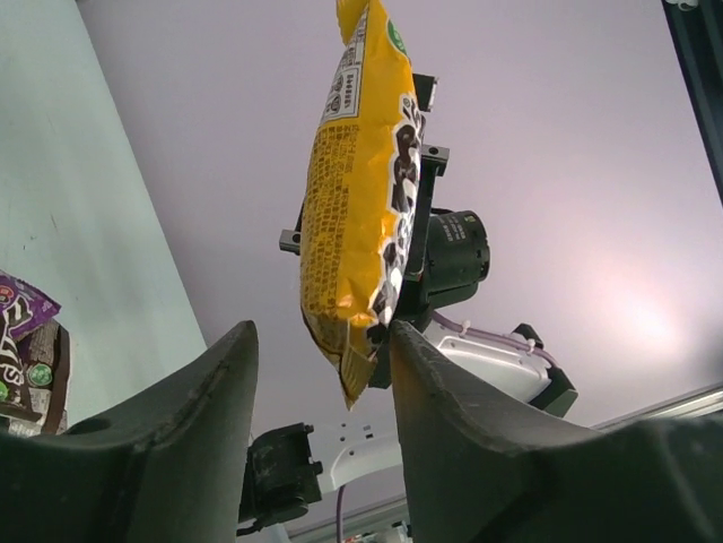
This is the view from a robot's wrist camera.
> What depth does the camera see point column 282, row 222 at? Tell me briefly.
Approximately 33.0 in.
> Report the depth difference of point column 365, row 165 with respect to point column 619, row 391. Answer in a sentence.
Depth difference is -30.0 in.
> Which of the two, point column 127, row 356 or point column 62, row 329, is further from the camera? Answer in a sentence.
It's point column 127, row 356.
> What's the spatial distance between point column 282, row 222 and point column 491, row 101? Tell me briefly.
Approximately 16.4 in.
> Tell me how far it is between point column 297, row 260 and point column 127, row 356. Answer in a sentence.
The distance is about 14.9 in.
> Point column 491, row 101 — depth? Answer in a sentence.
I'd estimate 33.6 in.
